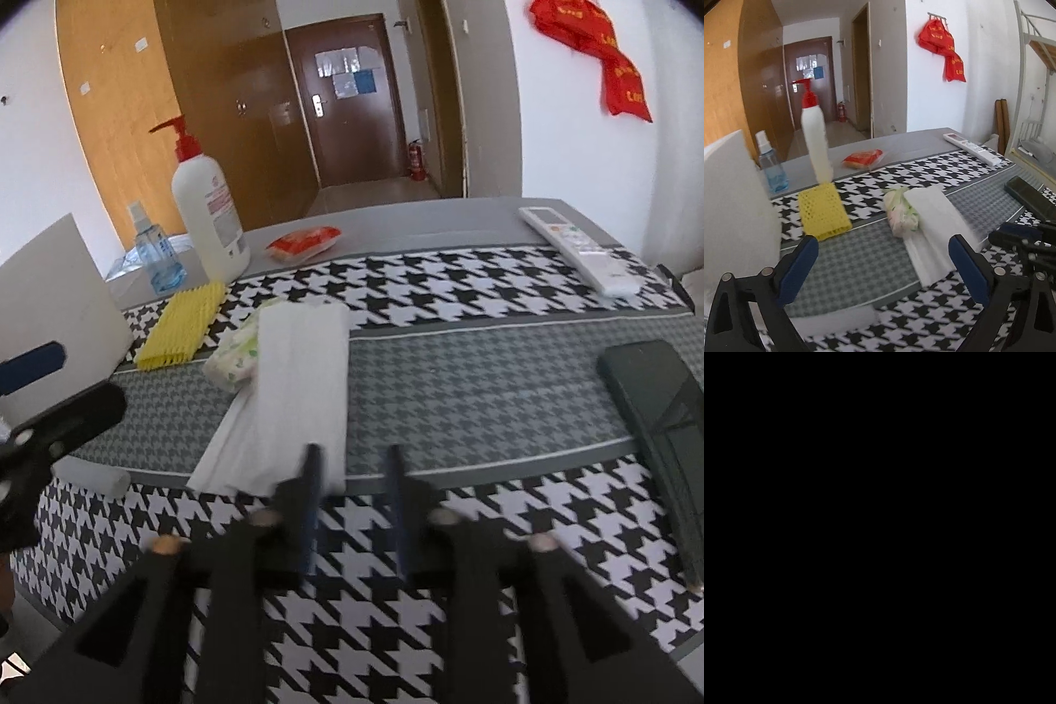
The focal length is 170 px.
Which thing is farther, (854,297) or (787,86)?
(787,86)

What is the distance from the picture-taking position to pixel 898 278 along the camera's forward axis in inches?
6.28

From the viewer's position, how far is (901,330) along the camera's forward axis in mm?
108

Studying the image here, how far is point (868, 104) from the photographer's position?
2605mm

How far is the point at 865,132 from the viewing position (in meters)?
2.802

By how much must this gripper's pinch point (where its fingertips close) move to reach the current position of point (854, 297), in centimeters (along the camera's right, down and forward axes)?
(-3.0, 8.4, 1.4)

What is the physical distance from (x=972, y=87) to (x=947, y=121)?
0.505 meters

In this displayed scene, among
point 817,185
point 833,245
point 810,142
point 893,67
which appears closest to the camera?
point 833,245

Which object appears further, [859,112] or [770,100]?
[859,112]

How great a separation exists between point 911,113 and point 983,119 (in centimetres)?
109.2

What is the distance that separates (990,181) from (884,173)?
0.755 ft

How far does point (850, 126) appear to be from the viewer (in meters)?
3.144

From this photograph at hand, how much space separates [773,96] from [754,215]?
7.703ft

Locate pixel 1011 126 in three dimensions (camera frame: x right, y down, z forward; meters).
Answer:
(1.829, -0.735, 1.729)

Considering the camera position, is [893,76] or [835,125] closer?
[893,76]

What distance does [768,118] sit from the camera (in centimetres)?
148.5

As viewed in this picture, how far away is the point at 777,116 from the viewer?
190.5 centimetres

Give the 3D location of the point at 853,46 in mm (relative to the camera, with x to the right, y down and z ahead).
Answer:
(-411, -2033, 1991)

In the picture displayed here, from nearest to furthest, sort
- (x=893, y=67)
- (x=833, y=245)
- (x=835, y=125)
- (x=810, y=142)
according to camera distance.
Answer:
(x=833, y=245) < (x=810, y=142) < (x=893, y=67) < (x=835, y=125)

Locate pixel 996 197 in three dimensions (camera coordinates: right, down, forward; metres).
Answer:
(0.223, 0.036, 0.259)

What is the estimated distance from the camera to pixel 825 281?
0.156m

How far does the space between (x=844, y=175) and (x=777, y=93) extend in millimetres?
2545

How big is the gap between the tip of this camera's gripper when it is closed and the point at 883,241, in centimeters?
8.5

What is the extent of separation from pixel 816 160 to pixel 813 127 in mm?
60

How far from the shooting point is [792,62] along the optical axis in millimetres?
2528

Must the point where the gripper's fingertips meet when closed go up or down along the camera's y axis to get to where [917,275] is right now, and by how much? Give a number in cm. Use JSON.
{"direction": "down", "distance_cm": 6.7}

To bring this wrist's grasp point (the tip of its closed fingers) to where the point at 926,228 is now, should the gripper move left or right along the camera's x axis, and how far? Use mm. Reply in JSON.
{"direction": "right", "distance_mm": 57}
